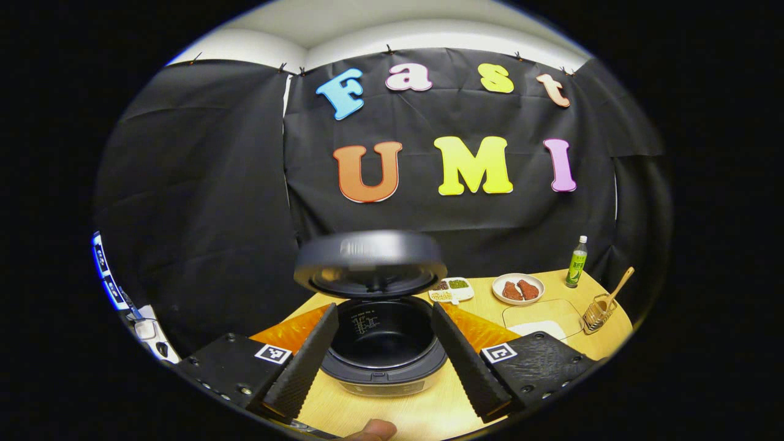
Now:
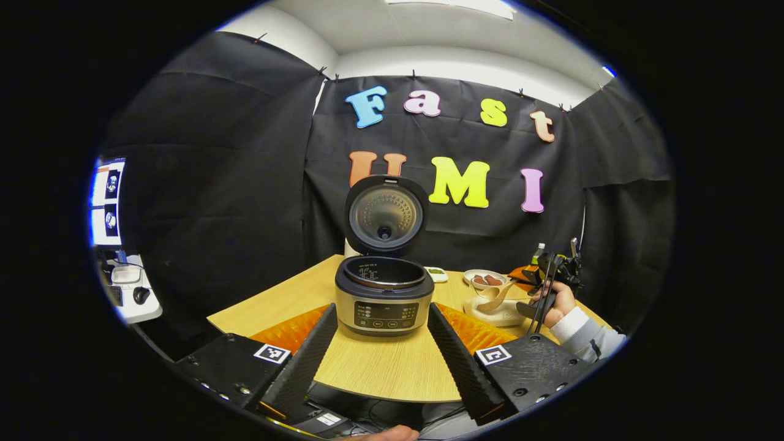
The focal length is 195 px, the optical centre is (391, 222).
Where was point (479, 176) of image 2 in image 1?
[497, 154]
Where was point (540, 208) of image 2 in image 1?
[572, 185]
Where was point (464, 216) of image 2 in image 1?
[486, 206]
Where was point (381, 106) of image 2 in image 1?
[359, 90]
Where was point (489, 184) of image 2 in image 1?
[510, 163]
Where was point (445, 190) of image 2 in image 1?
[457, 178]
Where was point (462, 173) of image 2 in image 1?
[474, 153]
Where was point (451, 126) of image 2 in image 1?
[449, 98]
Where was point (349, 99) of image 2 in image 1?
[320, 90]
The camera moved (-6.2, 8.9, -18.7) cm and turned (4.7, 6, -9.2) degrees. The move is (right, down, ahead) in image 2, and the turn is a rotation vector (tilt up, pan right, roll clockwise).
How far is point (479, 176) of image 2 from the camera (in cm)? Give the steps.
In image 1: (497, 154)
Lens distortion: too large to triangulate
Estimated depth: about 97.4 cm
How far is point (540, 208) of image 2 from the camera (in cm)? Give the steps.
In image 1: (572, 185)
Lens distortion: too large to triangulate
Estimated depth: about 87.6 cm
